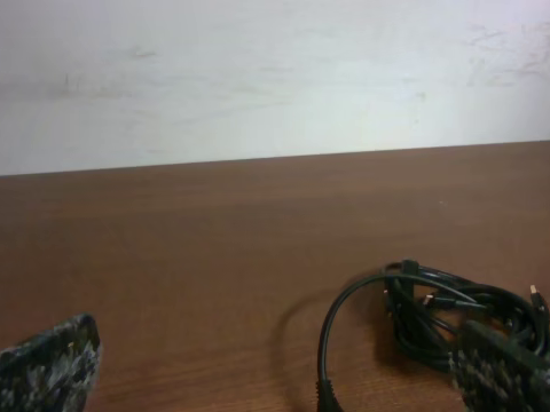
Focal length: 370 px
### Estimate the camera's range to pixel [328, 74].
[A] 23.3 inches [B] 38.4 inches
A

### Along the viewing direction, how far away is pixel [238, 382]?
[A] 10.7 inches [B] 21.8 inches
A

### Pixel [5, 268] vs pixel [499, 187]: is the first one nearer the camera?
[A] No [B] Yes
B

### From the camera, how far is pixel [529, 92]?
[A] 26.5 inches [B] 42.2 inches
A

